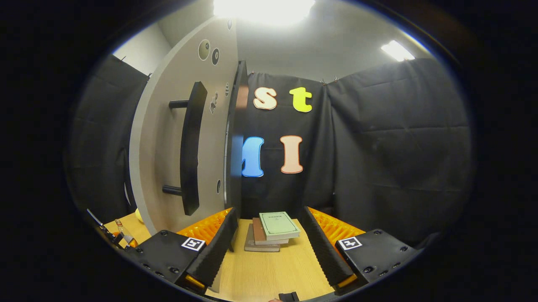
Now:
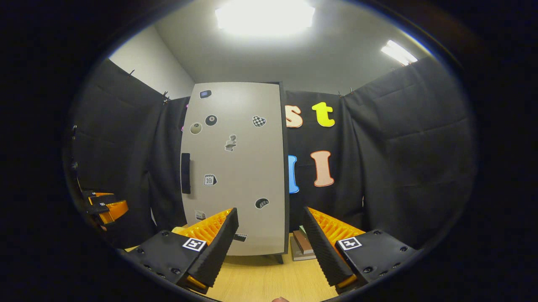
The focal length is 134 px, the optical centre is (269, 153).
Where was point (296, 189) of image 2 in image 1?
[260, 173]
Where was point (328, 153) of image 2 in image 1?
[299, 139]
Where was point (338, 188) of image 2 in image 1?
[307, 176]
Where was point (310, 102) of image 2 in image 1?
[288, 86]
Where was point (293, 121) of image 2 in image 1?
[266, 103]
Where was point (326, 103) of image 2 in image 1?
[305, 89]
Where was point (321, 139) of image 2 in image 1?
[294, 124]
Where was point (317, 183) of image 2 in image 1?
[284, 169]
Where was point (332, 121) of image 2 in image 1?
[309, 107]
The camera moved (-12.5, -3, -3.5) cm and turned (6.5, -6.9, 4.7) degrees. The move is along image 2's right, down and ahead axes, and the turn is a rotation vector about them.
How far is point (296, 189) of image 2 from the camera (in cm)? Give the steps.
Same point in image 1: (260, 173)
Lens distortion: too large to triangulate
Estimated depth ≈ 89.3 cm
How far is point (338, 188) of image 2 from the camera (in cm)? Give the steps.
Same point in image 1: (307, 176)
Lens distortion: too large to triangulate
Estimated depth ≈ 90.6 cm
